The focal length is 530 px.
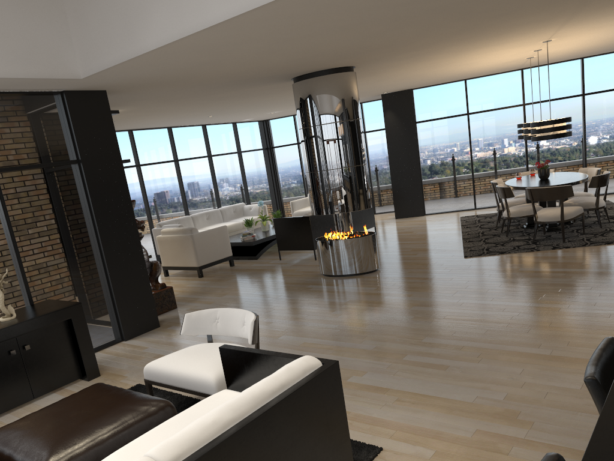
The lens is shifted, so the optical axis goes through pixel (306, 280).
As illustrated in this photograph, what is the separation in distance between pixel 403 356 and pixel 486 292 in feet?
6.10

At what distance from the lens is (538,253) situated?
7.03 meters

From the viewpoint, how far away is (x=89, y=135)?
563 centimetres

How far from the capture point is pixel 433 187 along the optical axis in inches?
464

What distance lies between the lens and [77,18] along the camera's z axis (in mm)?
4761

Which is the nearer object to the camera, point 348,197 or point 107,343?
point 107,343

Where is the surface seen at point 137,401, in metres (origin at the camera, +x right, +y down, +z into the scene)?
(-1.01, 0.72, 3.16)

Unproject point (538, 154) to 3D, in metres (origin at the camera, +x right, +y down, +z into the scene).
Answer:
(4.82, -2.64, 11.04)

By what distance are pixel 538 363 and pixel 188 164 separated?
9.53 metres

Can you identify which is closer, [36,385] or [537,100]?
[36,385]

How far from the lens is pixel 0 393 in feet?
14.6

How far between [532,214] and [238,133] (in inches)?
296

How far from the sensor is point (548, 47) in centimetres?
801

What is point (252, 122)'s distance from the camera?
1329 cm

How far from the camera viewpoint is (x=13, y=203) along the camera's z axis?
5.14 metres

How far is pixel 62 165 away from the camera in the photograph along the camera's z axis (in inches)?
217

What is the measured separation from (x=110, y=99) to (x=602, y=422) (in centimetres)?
662

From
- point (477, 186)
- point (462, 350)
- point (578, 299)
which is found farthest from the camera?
point (477, 186)

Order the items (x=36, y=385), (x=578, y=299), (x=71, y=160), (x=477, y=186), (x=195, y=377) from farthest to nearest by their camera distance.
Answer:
(x=477, y=186) > (x=71, y=160) > (x=578, y=299) > (x=36, y=385) > (x=195, y=377)

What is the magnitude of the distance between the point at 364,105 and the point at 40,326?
33.4 feet

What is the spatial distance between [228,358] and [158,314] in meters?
4.19

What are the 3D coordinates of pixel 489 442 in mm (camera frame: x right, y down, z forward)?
(1043, 917, 3022)

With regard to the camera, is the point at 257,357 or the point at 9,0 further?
the point at 9,0
